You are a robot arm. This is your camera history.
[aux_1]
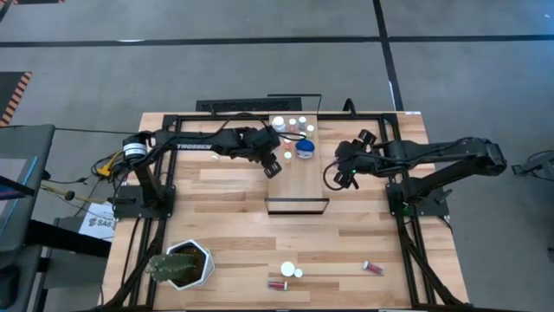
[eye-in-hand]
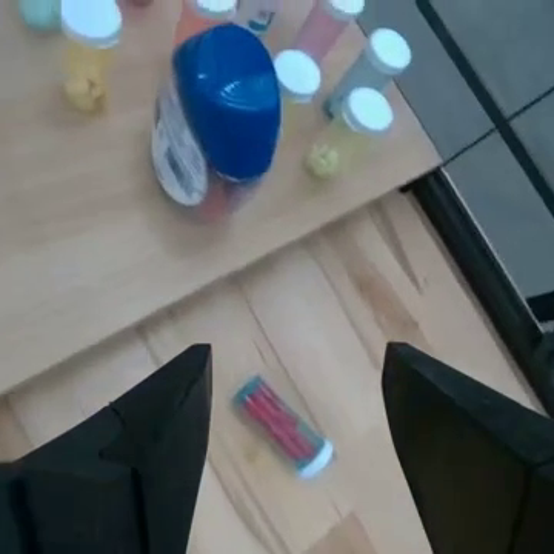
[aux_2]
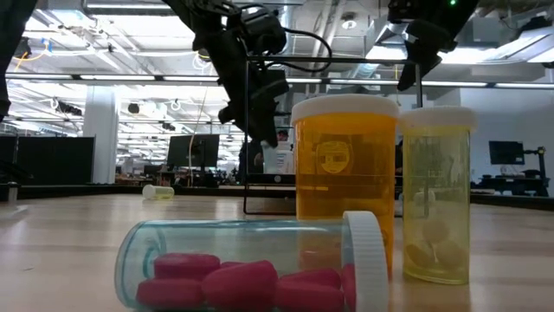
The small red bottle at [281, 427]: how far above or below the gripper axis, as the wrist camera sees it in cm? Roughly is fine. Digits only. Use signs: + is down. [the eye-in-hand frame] 13
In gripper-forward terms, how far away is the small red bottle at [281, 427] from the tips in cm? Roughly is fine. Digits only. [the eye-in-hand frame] 15
